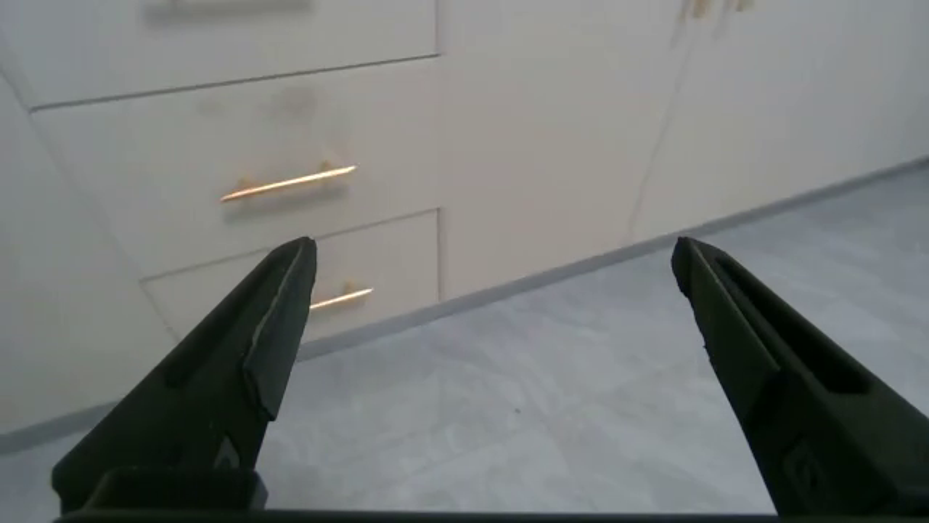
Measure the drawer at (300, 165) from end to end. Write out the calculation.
Physical size ≈ 39.1 cm
Endpoints: (91, 194), (438, 147)
Apparent size = √((438 - 91)² + (194 - 147)²) = 350 px
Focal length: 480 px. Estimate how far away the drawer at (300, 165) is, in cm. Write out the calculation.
Depth = focal length · physical size / apparent size = 480 · 39.1 / 350 = 53.6 cm
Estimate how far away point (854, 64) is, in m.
0.912
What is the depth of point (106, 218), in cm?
52.0
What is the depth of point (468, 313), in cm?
99.0
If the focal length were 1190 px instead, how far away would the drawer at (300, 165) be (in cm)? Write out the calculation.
Depth = focal length · physical size / apparent size = 1190 · 39.1 / 350 = 132.9 cm
